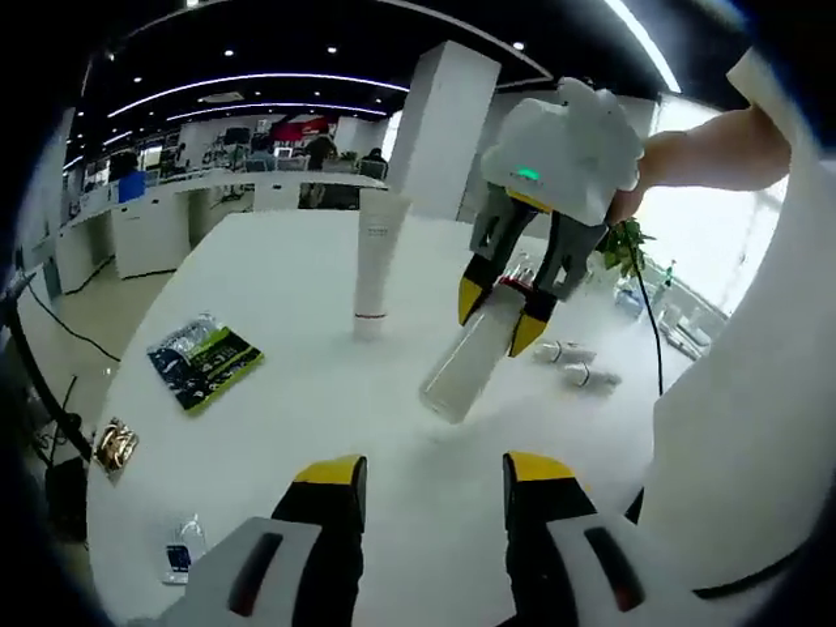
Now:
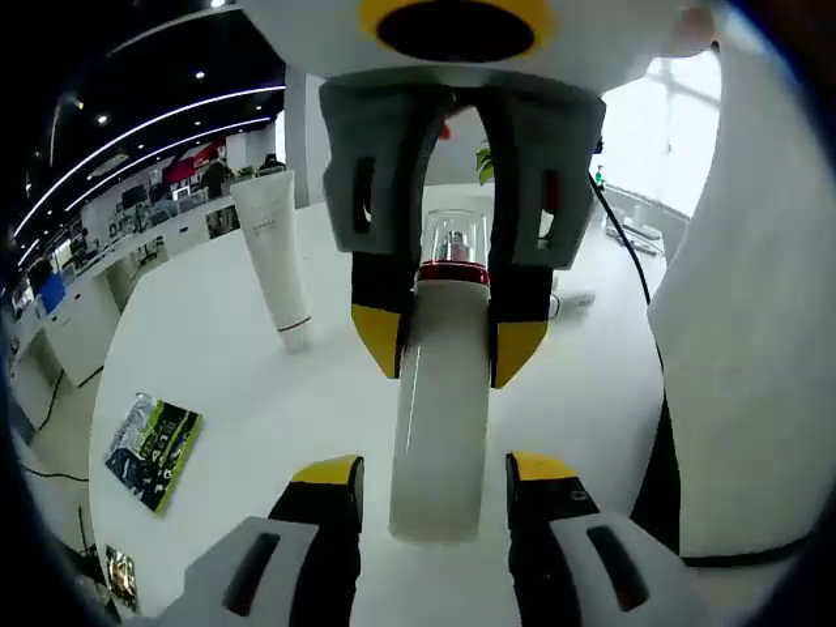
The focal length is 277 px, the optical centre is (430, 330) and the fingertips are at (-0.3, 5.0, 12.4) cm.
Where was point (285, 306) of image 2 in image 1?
[368, 298]
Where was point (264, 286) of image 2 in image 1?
[359, 274]
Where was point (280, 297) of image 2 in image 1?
[367, 289]
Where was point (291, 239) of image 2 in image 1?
[394, 251]
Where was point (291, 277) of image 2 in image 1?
[383, 278]
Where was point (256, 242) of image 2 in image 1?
[366, 239]
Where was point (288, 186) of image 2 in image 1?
[406, 208]
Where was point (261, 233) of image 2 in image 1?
[373, 235]
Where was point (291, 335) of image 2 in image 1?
[364, 323]
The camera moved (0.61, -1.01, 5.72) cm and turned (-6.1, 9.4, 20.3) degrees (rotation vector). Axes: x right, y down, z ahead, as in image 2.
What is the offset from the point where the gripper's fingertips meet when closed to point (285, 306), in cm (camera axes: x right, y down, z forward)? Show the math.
In image 1: (368, 298)
Lens distortion: too large to triangulate
Estimated depth ~ 24.7 cm
Right of the camera ~ -14.4 cm
Down from the camera ~ -2.4 cm
From the fingertips = (right, down, depth) - fingertips = (-14.4, -2.4, 24.7) - (-0.3, 5.0, 12.4) = (-14.1, -7.4, 12.3) cm
Would closing now pinch that exact spot? no
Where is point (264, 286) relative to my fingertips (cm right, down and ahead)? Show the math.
In image 1: (359, 274)
Lens distortion: too large to triangulate
Estimated depth ~ 23.0 cm
Right of the camera ~ -16.0 cm
Down from the camera ~ -4.3 cm
From the fingertips = (right, down, depth) - fingertips = (-16.0, -4.3, 23.0) - (-0.3, 5.0, 12.4) = (-15.7, -9.3, 10.6) cm
Would closing now pinch that exact spot? no
